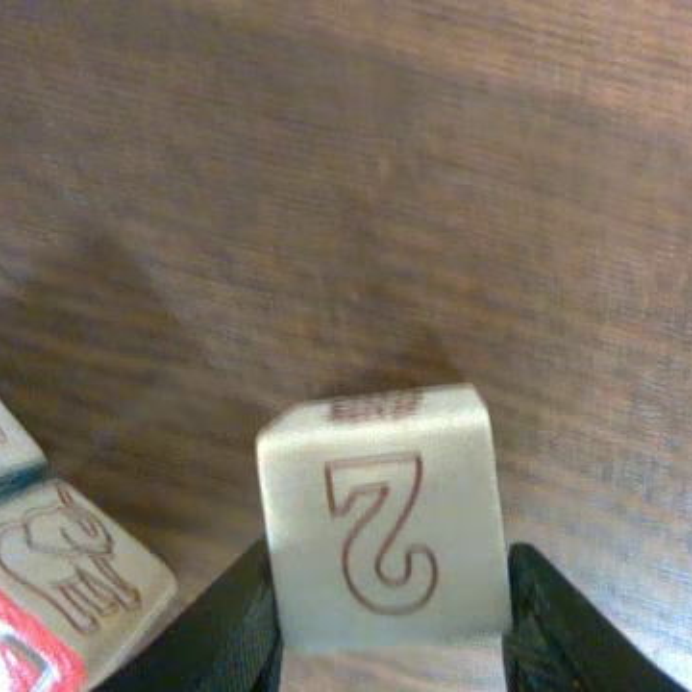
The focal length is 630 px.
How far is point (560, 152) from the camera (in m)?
0.107
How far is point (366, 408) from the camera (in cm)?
9.5
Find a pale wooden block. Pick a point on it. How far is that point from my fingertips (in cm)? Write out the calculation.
Where the fingertips would meet: at (389, 573), depth ≈ 9.5 cm
Pale wooden block: at (377, 462), depth ≈ 8.0 cm
Forward = object depth − fingertip depth = 8.0 − 9.5 = -1.5 cm
Right of the fingertips ≈ -0.1 cm
Down from the fingertips ≈ -2.0 cm
Total distance = √(forward² + right² + down²) = √((-1.5)² + (-0.1)² + (-2.0)²) = 2.5 cm
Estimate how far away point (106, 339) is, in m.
0.111
